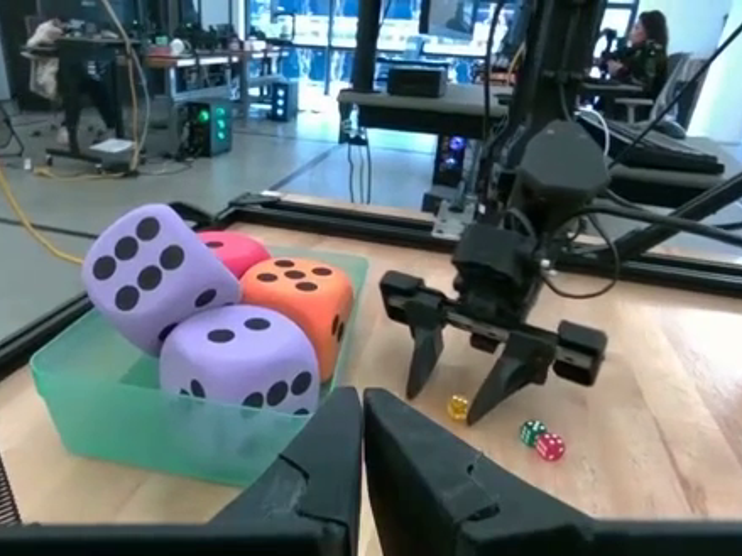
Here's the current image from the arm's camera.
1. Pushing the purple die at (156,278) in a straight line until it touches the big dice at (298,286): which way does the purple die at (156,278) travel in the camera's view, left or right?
Right.
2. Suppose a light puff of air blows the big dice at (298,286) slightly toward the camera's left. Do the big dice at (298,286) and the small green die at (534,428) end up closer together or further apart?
Further apart.
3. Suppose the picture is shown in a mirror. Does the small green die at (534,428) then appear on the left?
Yes.
